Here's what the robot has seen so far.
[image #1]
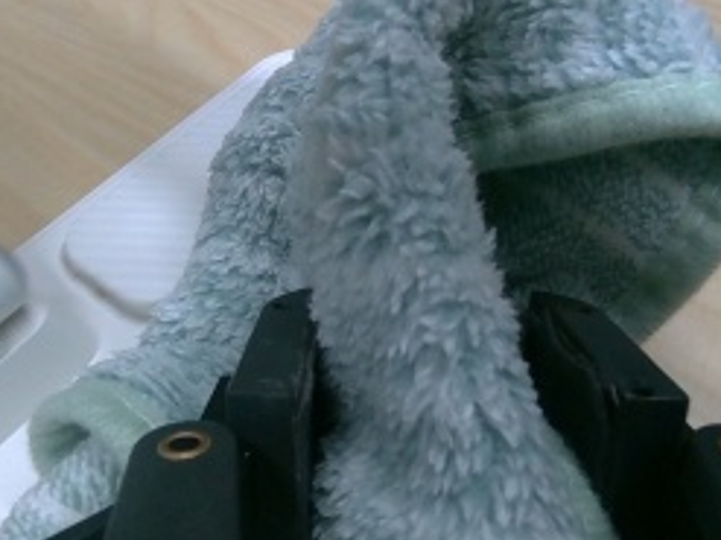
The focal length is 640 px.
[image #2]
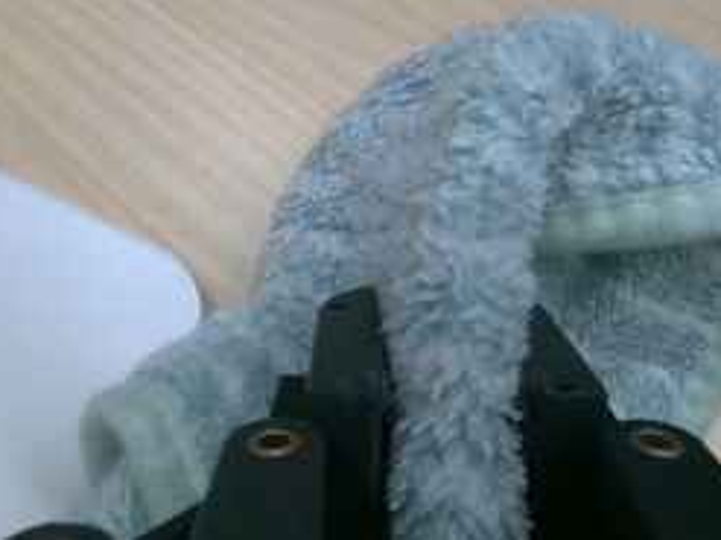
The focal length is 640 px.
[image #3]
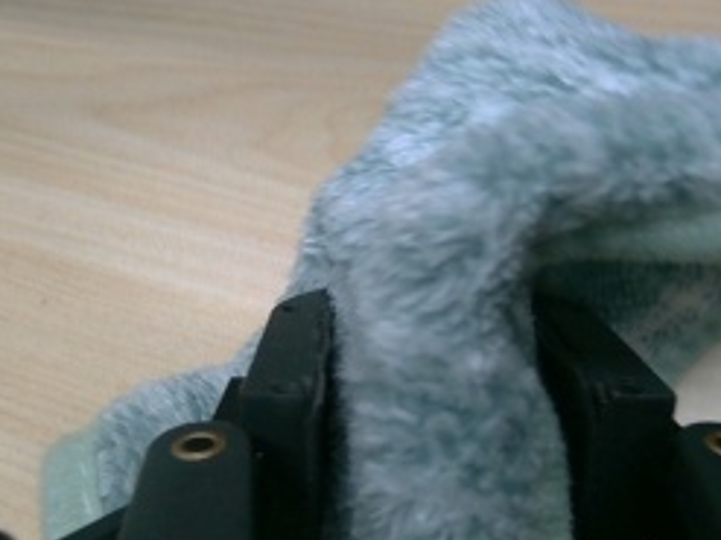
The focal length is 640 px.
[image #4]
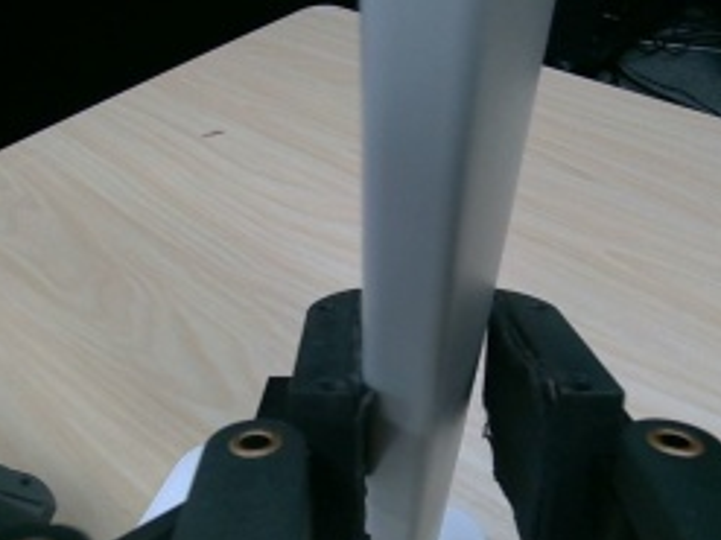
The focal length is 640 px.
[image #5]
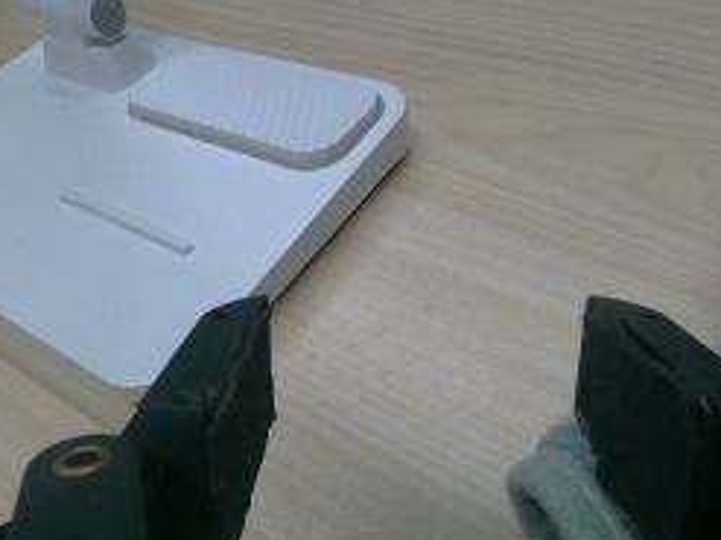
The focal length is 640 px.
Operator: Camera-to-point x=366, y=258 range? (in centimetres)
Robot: Roughly 18 cm from the viewpoint.
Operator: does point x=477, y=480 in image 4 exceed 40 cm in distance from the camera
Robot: no
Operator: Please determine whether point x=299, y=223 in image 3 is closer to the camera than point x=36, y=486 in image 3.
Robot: no
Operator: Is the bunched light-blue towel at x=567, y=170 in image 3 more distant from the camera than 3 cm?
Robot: yes
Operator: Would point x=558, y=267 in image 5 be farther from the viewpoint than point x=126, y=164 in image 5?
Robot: no
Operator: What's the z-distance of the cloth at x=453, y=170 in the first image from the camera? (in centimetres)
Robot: The cloth at x=453, y=170 in the first image sits about 8 cm away.
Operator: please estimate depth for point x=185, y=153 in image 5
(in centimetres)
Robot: It's about 20 cm away.
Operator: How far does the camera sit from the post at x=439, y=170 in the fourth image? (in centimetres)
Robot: It's 6 cm away.
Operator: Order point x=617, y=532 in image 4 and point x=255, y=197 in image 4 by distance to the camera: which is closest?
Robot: Closer: point x=617, y=532 in image 4
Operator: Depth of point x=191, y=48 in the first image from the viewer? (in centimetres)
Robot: Roughly 22 cm from the viewpoint.
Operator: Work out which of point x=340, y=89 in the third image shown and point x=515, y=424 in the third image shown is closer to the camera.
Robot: Point x=515, y=424 in the third image shown, by the look of it.
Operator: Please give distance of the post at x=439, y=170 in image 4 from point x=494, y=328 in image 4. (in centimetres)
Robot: ~4 cm
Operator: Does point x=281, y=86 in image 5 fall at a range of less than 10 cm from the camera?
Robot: no
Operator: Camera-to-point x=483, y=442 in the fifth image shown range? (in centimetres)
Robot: 13 cm, roughly.
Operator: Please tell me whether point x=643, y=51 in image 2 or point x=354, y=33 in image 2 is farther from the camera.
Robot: Point x=354, y=33 in image 2 is farther.
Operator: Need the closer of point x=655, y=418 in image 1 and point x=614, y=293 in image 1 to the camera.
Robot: Point x=655, y=418 in image 1, by the look of it.
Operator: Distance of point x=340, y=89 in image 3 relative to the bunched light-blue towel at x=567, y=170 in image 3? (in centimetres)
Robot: Roughly 13 cm in a straight line.
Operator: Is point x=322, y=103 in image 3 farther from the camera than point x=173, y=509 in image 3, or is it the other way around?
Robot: The more distant is point x=322, y=103 in image 3.
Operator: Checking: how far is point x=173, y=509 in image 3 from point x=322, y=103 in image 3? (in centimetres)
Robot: approx 15 cm
